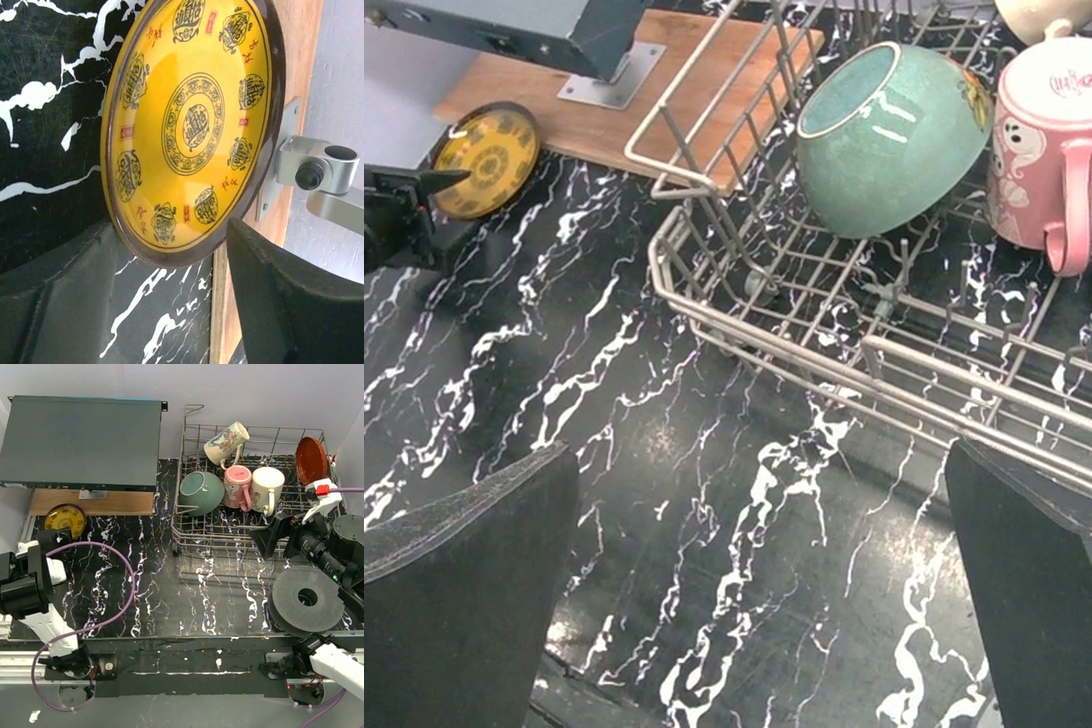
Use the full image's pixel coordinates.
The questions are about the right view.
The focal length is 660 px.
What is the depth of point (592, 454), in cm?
56.1
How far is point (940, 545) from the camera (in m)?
0.46
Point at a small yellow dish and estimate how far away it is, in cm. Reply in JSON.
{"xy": [486, 155], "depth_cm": 74.6}
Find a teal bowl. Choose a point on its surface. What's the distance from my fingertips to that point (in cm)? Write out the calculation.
Where the fingertips would meet: pixel (764, 455), depth ≈ 14.9 cm
Teal bowl: pixel (887, 113), depth ≈ 43.7 cm
Ahead = object depth − fingertip depth = 43.7 − 14.9 = 28.8 cm
Right of the fingertips ≈ 7.8 cm
Down from the fingertips ≈ -19.1 cm
Distance = √(ahead² + right² + down²) = √(28.8² + 7.8² + (-19.1)²) = 35.4 cm
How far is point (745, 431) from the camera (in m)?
0.54
